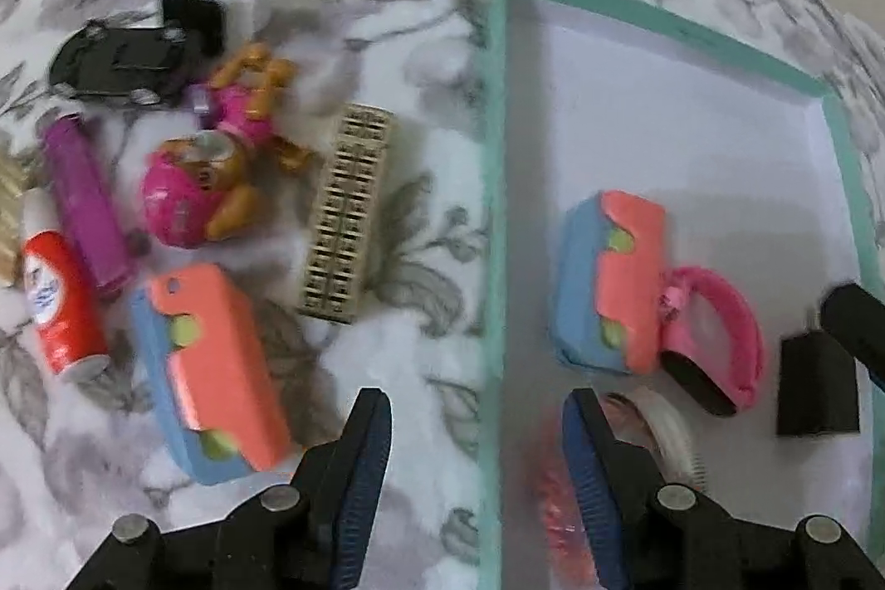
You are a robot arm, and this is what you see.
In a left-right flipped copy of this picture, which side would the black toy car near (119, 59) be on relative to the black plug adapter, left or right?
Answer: right
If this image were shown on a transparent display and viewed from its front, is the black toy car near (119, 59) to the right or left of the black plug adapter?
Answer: left
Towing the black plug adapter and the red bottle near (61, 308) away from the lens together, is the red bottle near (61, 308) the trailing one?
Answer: yes
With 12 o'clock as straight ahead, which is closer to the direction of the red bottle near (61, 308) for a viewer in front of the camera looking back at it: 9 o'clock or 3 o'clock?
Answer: 3 o'clock
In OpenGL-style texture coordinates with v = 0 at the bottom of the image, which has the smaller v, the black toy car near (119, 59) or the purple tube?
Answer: the purple tube
